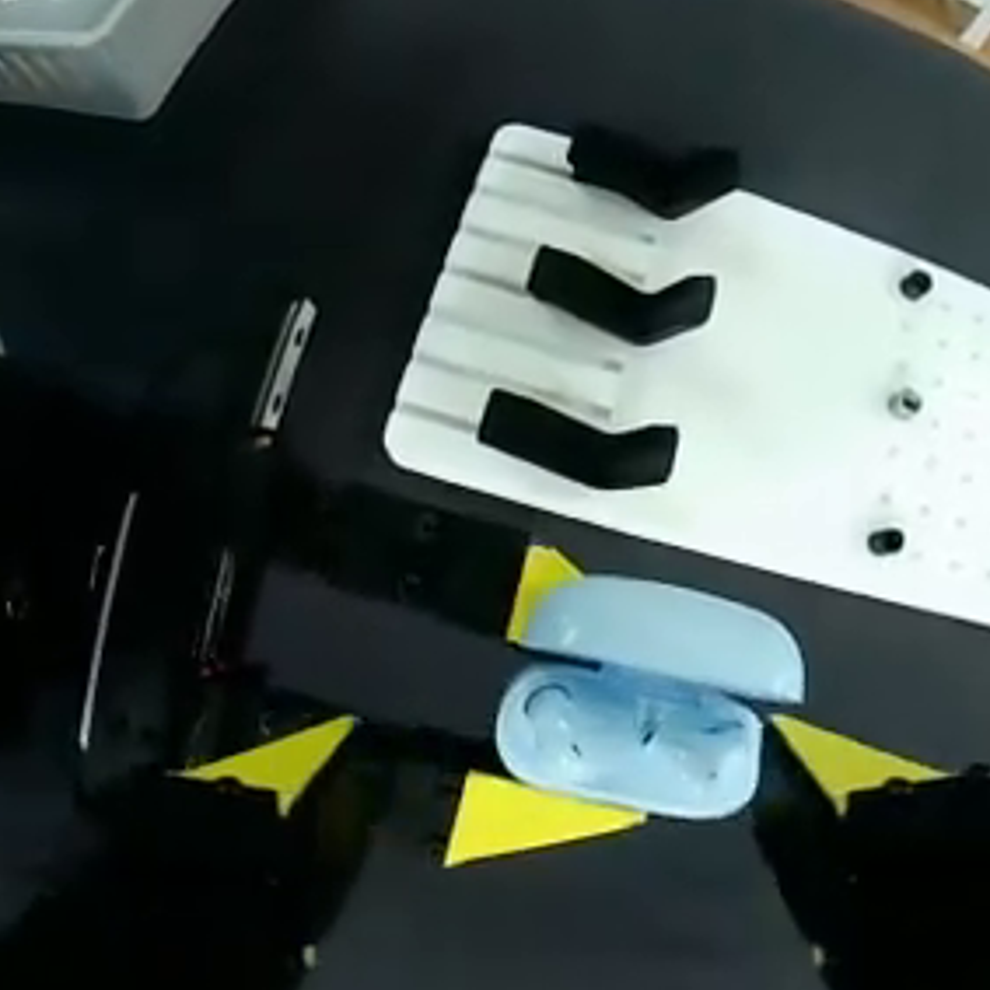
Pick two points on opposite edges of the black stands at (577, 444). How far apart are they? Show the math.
Actual span ≈ 6.5 cm
Opposite edges: (479, 424), (671, 465)
Apparent span = √((671 - 479)² + (465 - 424)²) = 196 px
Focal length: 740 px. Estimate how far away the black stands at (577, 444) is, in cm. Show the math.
Distance = focal length × actual span / apparent span = 740 × 6.5 / 196 = 24.5 cm
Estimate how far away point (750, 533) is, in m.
0.278
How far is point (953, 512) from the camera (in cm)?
29.1
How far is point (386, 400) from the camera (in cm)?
27.7
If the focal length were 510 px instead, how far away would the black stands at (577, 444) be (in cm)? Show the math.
Distance = focal length × actual span / apparent span = 510 × 6.5 / 196 = 16.9 cm
